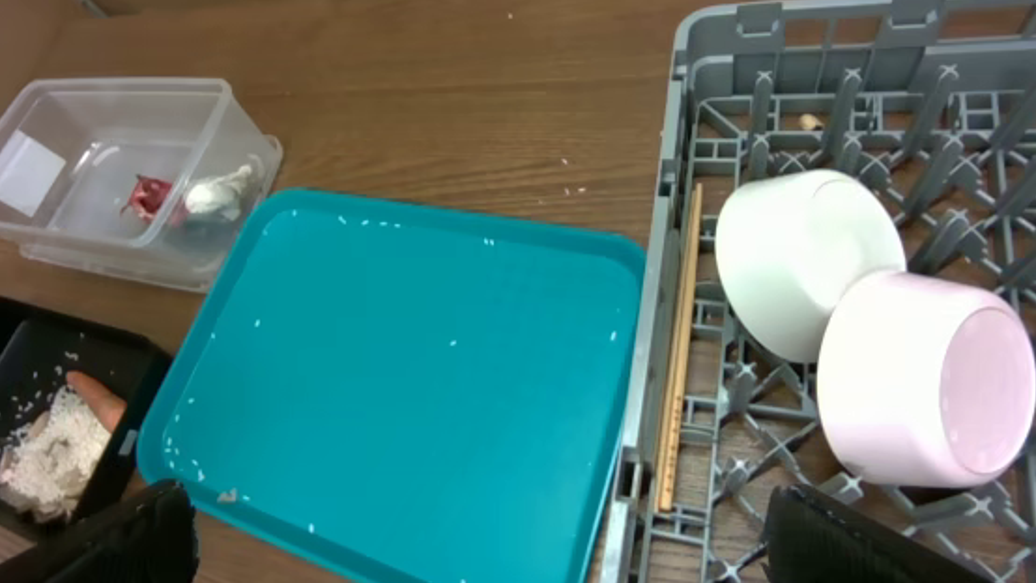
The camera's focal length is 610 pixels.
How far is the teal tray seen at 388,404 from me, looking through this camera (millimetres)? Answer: 493
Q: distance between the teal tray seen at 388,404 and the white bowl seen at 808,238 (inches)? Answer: 12.8
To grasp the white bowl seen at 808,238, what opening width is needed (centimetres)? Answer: 10.5
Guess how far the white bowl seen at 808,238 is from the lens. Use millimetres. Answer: 325
